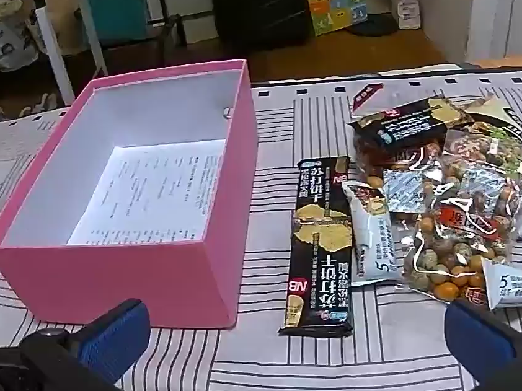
* **true width of the long black cracker pack at (318, 303) (mm):** 52
* **camera proximity the long black cracker pack at (318, 303) vs the pink box:** long black cracker pack
* **straight-line distance the long black cracker pack at (318, 303) to the pink box at (95, 183) (mm):** 323
